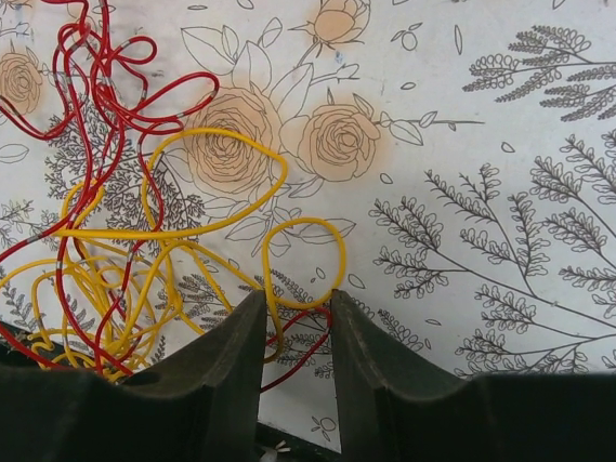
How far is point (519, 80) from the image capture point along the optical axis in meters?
0.127

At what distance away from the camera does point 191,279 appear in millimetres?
170

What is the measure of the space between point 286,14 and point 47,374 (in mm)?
141

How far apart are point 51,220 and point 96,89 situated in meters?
0.064

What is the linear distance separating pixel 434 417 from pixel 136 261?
15.7 centimetres

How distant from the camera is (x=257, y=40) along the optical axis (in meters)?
0.150

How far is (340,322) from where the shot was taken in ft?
0.375

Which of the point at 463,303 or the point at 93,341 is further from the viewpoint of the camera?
the point at 93,341

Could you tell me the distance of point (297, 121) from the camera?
149mm

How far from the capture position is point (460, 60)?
13.1cm

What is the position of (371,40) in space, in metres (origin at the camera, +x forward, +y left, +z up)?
(0.138, -0.020, 0.061)

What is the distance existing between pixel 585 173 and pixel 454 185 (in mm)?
36

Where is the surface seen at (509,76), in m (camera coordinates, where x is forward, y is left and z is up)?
(0.128, -0.060, 0.046)

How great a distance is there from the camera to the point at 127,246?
175mm

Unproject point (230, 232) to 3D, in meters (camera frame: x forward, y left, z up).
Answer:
(0.162, 0.030, -0.001)

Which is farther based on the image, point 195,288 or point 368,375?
point 195,288

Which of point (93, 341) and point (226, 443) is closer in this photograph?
point (226, 443)

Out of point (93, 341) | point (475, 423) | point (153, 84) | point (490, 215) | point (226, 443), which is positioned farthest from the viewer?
point (93, 341)

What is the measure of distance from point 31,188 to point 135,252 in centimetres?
6.2

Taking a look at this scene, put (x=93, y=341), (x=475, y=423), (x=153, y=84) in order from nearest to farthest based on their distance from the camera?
(x=475, y=423) → (x=153, y=84) → (x=93, y=341)

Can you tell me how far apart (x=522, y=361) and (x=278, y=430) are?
94 millimetres

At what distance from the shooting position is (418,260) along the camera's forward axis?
0.467ft

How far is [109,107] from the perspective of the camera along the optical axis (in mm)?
168
